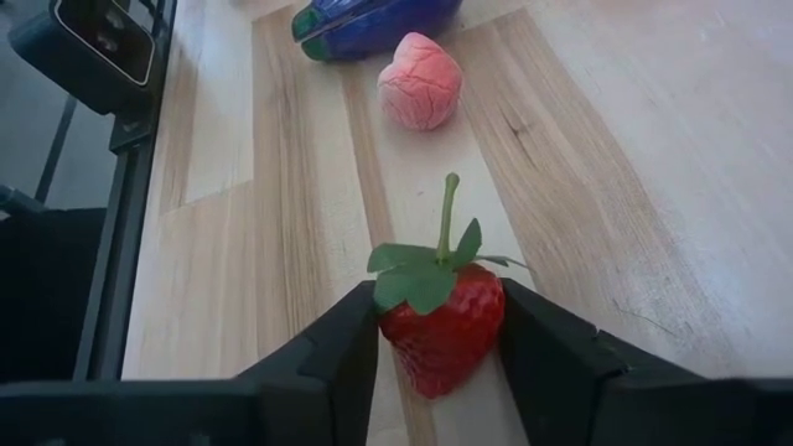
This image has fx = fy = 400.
Would the purple-blue eggplant near x=373, y=22 need a longer hook than the red strawberry near x=440, y=325 to pull it in to the camera?
yes

For the purple-blue eggplant near x=373, y=22 and the red strawberry near x=440, y=325 to be equally far from the camera by moving only the purple-blue eggplant near x=373, y=22, should the purple-blue eggplant near x=373, y=22 go toward the camera or away from the camera?
toward the camera

